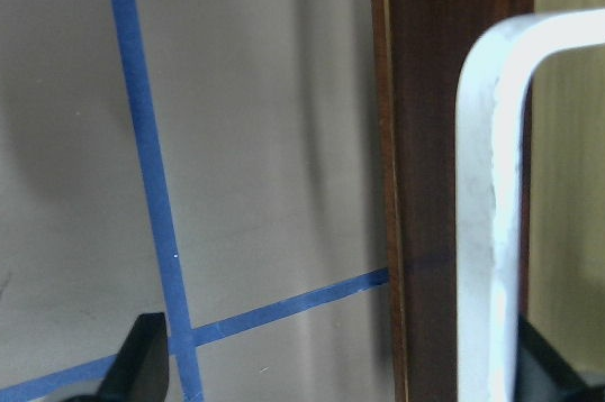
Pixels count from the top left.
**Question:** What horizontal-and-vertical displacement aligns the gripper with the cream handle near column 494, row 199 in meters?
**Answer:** right 0.039, then up 0.046

